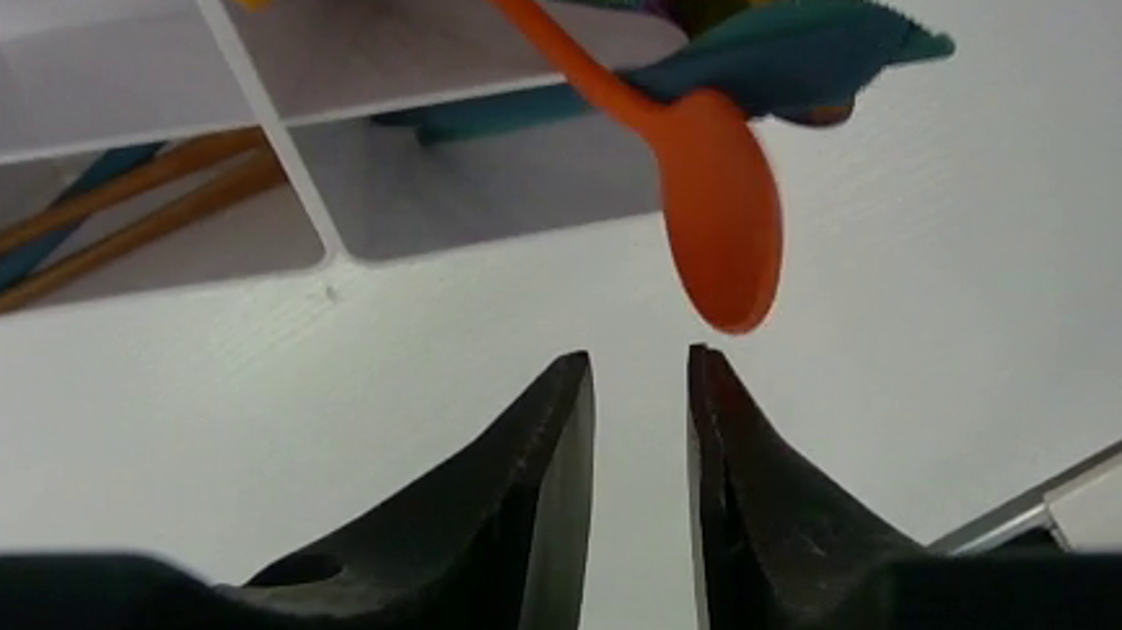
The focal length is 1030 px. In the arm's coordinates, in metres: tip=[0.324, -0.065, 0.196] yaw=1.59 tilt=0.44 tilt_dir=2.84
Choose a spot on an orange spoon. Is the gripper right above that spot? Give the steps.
Orange spoon: at (719, 219)
Going straight down, the gripper lands at: (574, 51)
Error right in the picture ≈ 0.016 m
Error up in the picture ≈ 0.012 m, after correcting for the viewing angle (in raw pixels, the point is below the landing spot)
Picture right, in the arm's axes = (cos(yaw), sin(yaw)) = (cos(1.59), sin(1.59)) = (-0.019, 1.000)
Picture up, in the arm's axes = (-sin(yaw), cos(yaw)) = (-1.000, -0.019)
Move = error right × picture right + error up × picture up = 0.016 × (-0.019, 1.000) + 0.012 × (-1.000, -0.019) = (-0.012, 0.016) m
Goal = tip + move = (0.324, -0.065) + (-0.012, 0.016) = (0.312, -0.049) m
Distance to move = √((-0.012)² + 0.016²) = 0.02000 m
Lined up (within 0.02 m)? 0.02000 ≥ 0.02, so no
